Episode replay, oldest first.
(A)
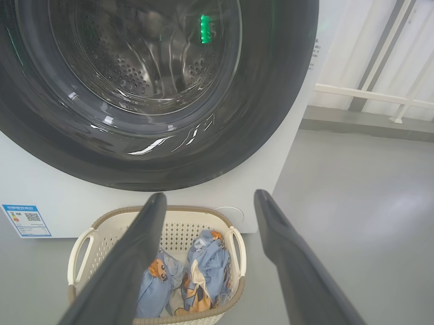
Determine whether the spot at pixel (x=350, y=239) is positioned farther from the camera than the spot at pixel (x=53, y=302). Yes.
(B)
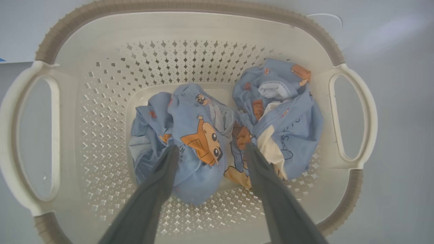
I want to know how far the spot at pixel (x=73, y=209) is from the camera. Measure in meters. 0.132 m.
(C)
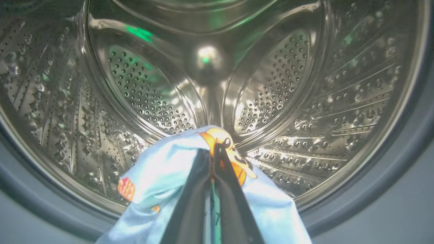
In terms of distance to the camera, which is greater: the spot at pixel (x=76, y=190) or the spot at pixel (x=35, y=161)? The spot at pixel (x=76, y=190).
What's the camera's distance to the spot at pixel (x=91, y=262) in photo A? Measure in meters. 0.410 m.
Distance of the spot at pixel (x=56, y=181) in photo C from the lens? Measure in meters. 0.147 m.
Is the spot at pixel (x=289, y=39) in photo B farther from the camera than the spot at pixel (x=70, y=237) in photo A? No.
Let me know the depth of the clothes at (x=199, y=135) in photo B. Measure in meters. 0.190 m.
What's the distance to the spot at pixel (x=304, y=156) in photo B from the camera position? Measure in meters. 0.202 m.
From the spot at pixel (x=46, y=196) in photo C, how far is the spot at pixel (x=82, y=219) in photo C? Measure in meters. 0.037 m.
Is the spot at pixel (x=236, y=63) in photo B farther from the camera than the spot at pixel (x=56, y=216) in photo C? Yes.
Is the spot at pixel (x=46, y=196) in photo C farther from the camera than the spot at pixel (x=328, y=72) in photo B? No.
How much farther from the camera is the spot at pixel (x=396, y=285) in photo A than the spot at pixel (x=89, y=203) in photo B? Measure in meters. 0.430 m.
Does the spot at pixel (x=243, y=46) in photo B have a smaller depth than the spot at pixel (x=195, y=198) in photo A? Yes.
